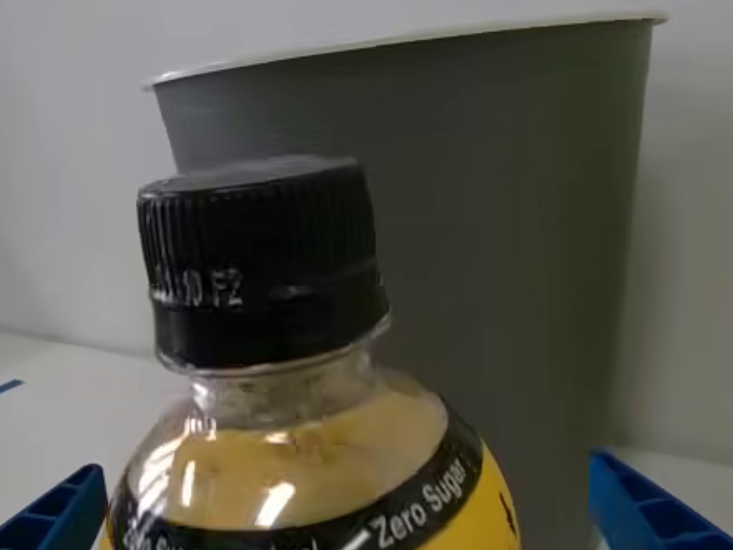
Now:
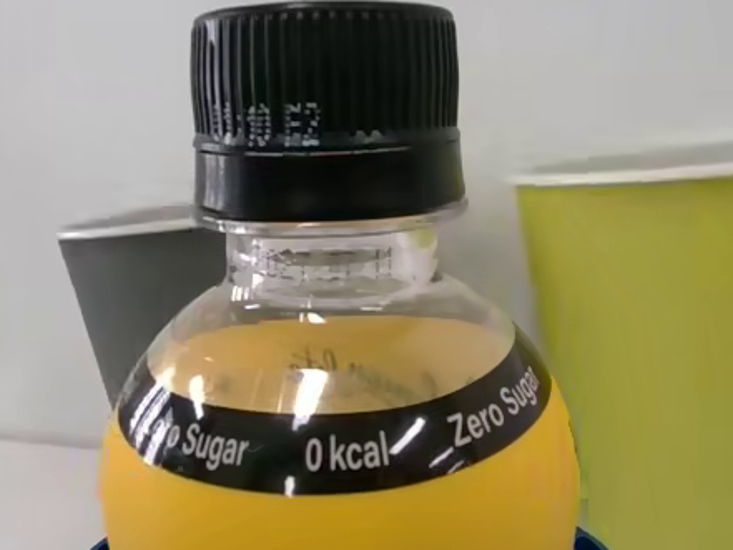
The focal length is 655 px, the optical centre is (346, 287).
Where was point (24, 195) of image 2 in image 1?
[134, 80]
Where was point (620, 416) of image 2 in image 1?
out of view
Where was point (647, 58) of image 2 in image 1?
out of view
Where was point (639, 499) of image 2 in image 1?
out of view
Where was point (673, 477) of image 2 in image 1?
out of view
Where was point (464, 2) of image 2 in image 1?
out of view
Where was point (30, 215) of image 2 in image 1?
[141, 104]
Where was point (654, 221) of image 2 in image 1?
out of view
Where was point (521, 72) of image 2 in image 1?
out of view
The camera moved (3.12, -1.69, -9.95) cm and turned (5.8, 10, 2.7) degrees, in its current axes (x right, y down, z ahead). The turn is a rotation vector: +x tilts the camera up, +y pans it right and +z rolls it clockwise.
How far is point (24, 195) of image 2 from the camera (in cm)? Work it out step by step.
In image 1: (134, 80)
Lens distortion: small
Corrected for the turn = (134, 80) rotated by (-5.8, -10, -2.7) degrees = (-2, 152)
Parallax in y = 152 - 195 = -43 px
Pixels from centre = 152 - 287 = -135 px
Depth = (focal length * move down - pixels from centre * move ahead) / parallax = (655 * (-1.69) - (-135) * (-9.95)) / (-43) = (-1106.95 - 1343.25) / (-43) = -2450.2 / (-43) = 57.0 cm
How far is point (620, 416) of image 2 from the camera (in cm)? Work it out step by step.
In image 1: out of view, so can't triangulate
Estimated depth: about 26.6 cm
